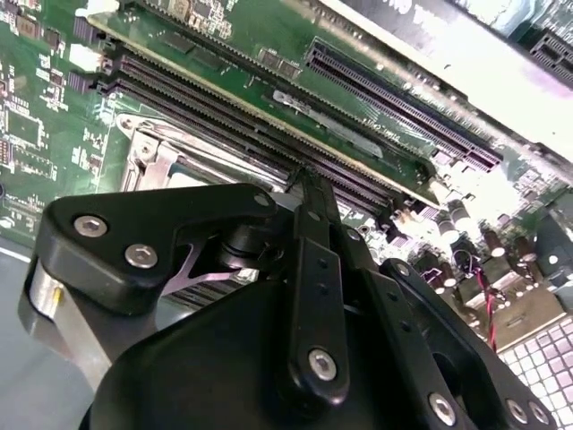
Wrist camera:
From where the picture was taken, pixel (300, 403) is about 6.0 centimetres away.
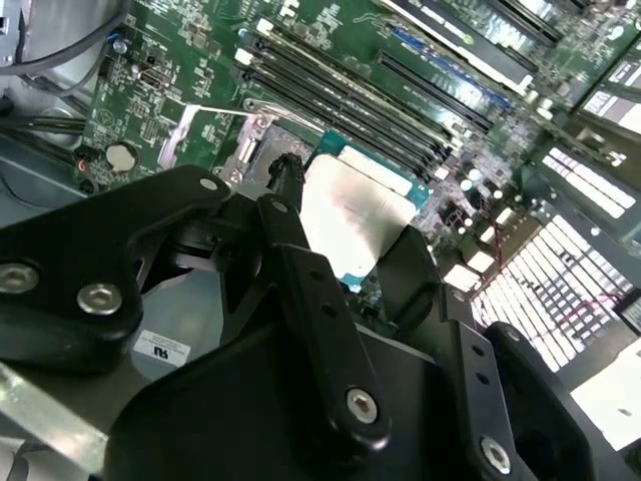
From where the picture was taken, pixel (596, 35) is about 24.3 centimetres away.
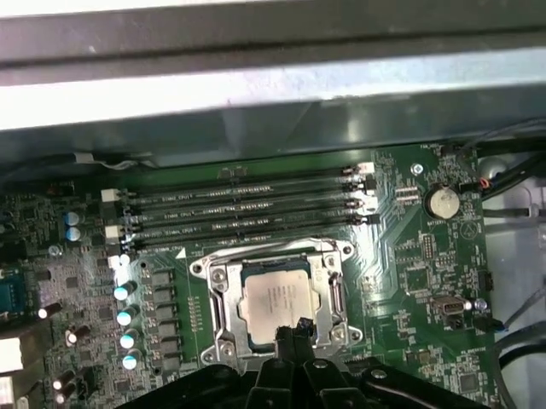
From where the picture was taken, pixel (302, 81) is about 6.2 centimetres away.
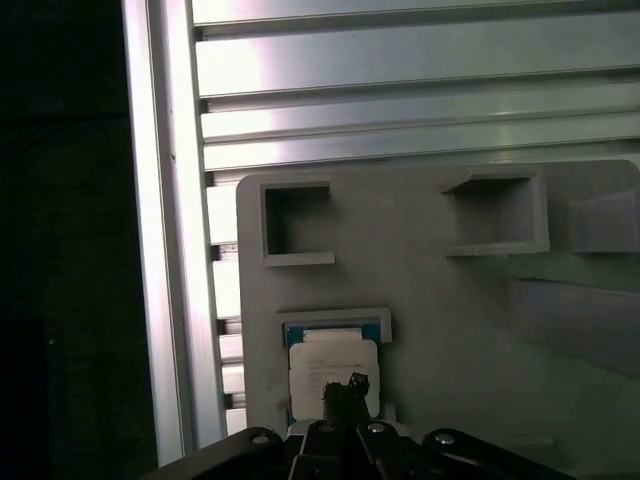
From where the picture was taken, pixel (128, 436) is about 102.1 centimetres away.
